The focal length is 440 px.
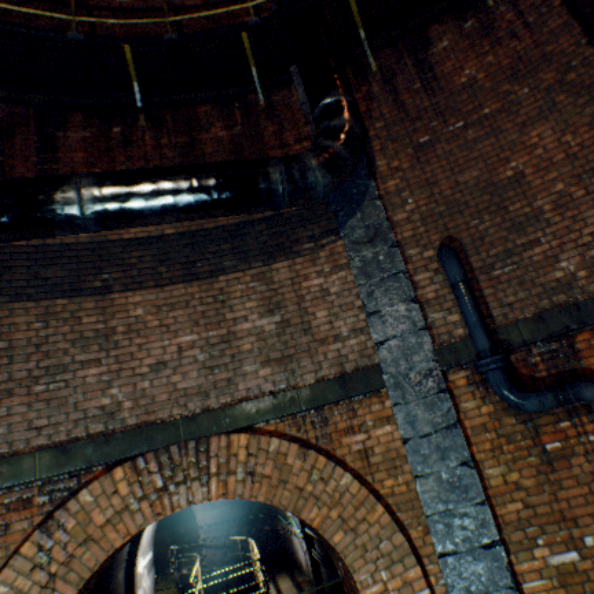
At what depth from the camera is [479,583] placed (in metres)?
4.52

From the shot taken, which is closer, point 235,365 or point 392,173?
point 235,365

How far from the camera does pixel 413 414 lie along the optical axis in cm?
508

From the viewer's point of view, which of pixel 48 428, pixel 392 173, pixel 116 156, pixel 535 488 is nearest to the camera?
pixel 535 488

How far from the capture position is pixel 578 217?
16.1ft

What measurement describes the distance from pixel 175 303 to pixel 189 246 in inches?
32.5

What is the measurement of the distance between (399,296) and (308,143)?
112 inches

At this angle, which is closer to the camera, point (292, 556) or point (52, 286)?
point (52, 286)

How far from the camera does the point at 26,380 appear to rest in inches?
205

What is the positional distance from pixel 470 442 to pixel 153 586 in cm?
1410

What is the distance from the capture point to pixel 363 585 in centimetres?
490

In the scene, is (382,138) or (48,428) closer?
(48,428)

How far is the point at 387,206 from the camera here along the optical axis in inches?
237

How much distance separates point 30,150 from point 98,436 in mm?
3968

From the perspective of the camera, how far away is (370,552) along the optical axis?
4.85m

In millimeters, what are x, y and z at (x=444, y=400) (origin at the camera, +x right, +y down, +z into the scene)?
(1718, 1174, 5027)

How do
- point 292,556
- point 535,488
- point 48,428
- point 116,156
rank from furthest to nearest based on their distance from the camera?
point 292,556 > point 116,156 > point 48,428 > point 535,488

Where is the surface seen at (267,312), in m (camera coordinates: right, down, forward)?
(-0.36, 0.18, 5.88)

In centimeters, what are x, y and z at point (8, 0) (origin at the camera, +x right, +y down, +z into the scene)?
(-435, -453, 678)

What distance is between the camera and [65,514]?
475 cm

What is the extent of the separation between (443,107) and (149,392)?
5.46 metres

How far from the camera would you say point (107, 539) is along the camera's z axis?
16.1 feet

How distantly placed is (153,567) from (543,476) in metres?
14.7
